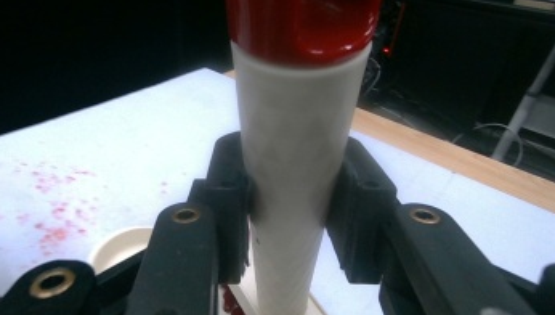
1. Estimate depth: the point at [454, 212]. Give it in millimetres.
334 millimetres
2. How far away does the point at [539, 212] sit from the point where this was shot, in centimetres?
35 centimetres
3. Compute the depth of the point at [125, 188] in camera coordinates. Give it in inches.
12 inches
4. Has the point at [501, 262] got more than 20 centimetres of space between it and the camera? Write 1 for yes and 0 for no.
1
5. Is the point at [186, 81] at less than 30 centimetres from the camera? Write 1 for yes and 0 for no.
0
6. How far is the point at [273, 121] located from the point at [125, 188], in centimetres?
29 centimetres
